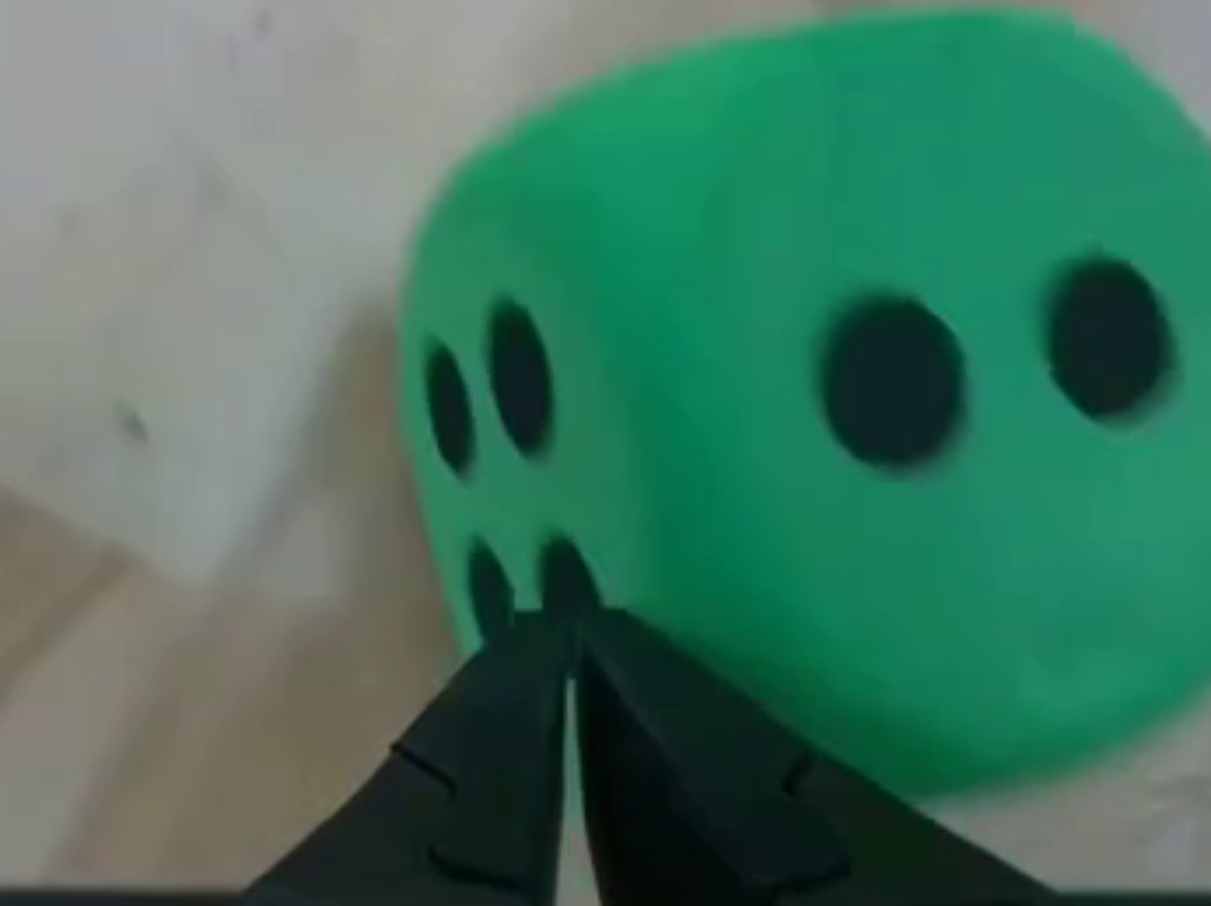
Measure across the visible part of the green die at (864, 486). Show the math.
Real size ~ 7.3 cm
Endpoints: (779, 35), (923, 791)
Size in pixels = sqrt((923 - 779)**2 + (791 - 35)**2) = 770 px
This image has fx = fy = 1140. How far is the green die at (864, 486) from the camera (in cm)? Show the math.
Depth = focal length * real size / size in pixels = 1140 * 7.3 / 770 = 10.8 cm
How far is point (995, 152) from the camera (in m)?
0.11
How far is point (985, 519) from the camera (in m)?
0.10
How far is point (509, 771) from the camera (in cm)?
7.1
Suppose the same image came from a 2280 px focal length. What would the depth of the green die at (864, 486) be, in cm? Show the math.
Depth = focal length * real size / size in pixels = 2280 * 7.3 / 770 = 21.6 cm
